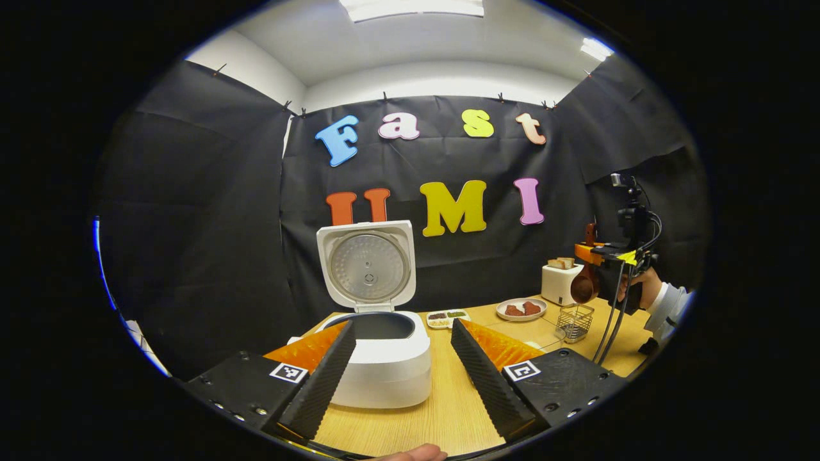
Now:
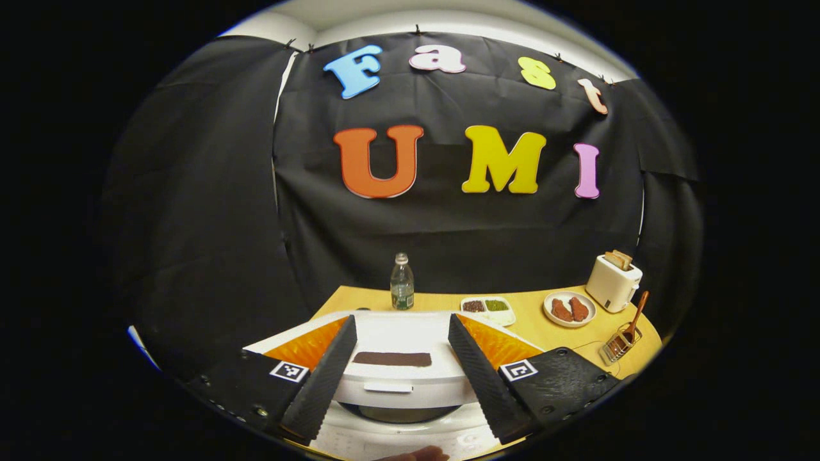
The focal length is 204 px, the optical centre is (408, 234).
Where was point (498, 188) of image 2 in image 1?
[452, 230]
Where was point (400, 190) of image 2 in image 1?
hidden
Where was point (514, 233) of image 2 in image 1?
[471, 263]
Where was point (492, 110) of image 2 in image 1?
[440, 167]
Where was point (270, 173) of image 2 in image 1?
[278, 225]
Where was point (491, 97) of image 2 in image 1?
[438, 157]
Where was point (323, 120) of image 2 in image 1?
[317, 183]
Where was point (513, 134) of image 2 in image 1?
[457, 184]
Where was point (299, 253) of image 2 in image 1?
[299, 289]
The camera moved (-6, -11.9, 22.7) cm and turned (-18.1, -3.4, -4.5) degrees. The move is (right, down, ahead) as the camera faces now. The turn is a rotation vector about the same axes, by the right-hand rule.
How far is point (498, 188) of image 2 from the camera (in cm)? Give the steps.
Same point in image 1: (452, 230)
Lens distortion: too large to triangulate
Estimated depth ≈ 73.0 cm
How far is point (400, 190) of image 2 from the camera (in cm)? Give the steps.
Same point in image 1: hidden, so can't triangulate
Estimated depth ≈ 74.1 cm
